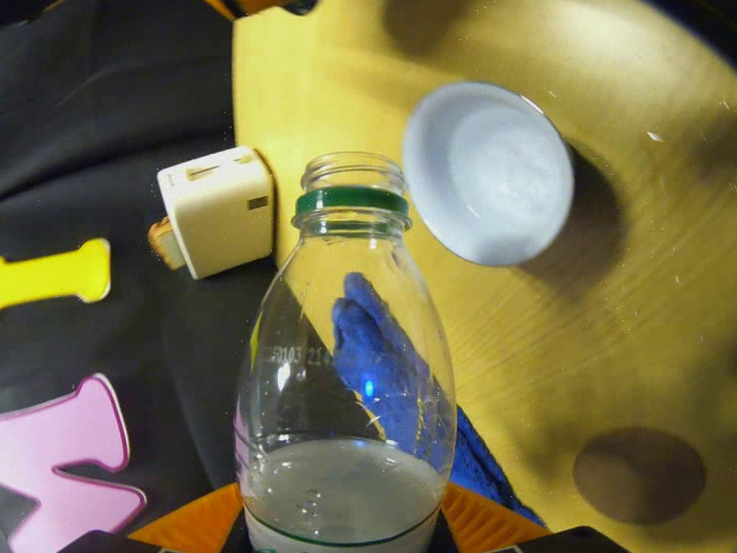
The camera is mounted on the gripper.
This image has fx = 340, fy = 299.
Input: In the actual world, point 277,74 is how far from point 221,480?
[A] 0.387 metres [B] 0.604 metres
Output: B
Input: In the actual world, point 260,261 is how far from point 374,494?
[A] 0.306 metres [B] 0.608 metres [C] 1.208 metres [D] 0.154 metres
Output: B
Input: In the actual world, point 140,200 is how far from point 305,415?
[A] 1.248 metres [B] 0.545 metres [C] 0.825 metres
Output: C
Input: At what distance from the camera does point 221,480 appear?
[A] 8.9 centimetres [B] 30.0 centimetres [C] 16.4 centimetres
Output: B
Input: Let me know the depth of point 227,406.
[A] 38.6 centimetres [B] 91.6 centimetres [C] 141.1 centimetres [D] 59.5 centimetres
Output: A
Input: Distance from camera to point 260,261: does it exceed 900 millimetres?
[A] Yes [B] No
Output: B
